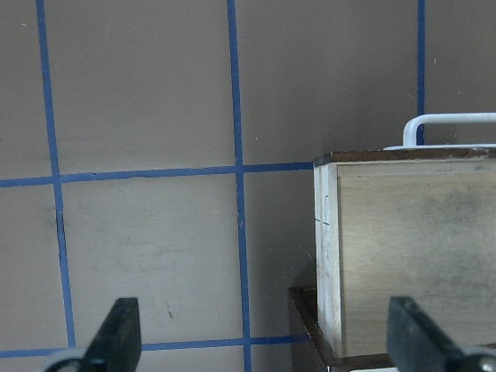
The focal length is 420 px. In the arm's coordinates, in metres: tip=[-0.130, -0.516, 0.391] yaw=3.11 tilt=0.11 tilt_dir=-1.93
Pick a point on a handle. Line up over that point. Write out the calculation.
Handle: at (454, 117)
Where the gripper would land: (238, 200)
Error right in the image ≈ 0.201 m
Error up in the image ≈ 0.091 m
Image right, in the arm's axes = (cos(yaw), sin(yaw)) = (cos(3.11), sin(3.11)) = (-1.000, 0.032)
Image up, in the arm's axes = (-sin(yaw), cos(yaw)) = (-0.032, -1.000)
Move = error right × image right + error up × image up = 0.201 × (-1.000, 0.032) + 0.091 × (-0.032, -1.000) = (-0.204, -0.085) m
New position = tip + move = (-0.130, -0.516) + (-0.204, -0.085) = (-0.334, -0.601) m
Distance to move = √((-0.204)² + (-0.085)²) = 0.221 m
Lined up before moving (within 0.02 m)? 0.221 ≥ 0.02, so no
